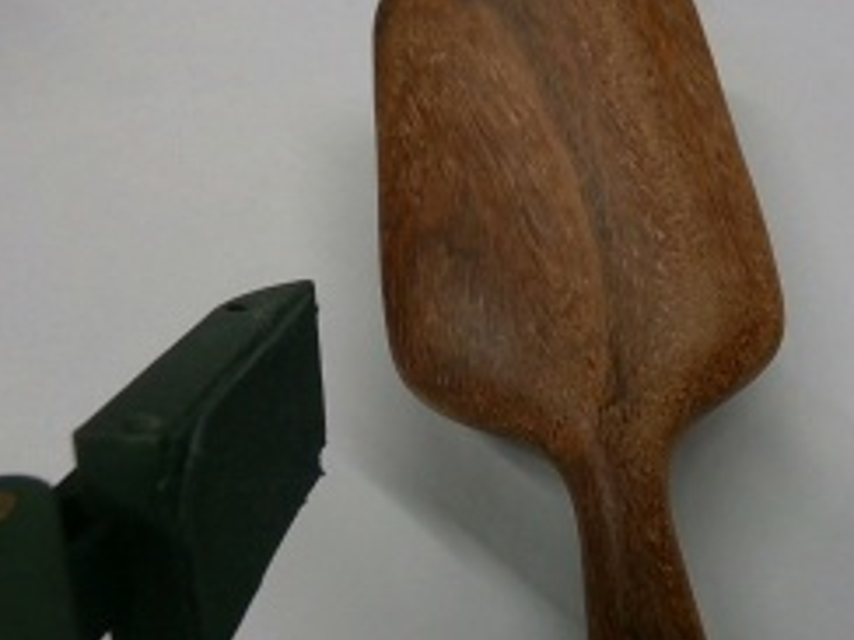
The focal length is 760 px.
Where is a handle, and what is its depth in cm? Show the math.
Location: (645, 638)
Edge pixels: (586, 584), (683, 572)
Apparent size = sqrt((683 - 586)**2 + (584 - 572)**2) = 98 px
Real size ~ 1.6 cm
Distance from the camera = focal length * real size / apparent size = 760 * 1.6 / 98 = 12.4 cm
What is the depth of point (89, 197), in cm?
21.6
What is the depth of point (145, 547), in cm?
6.4
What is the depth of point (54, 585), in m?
0.053
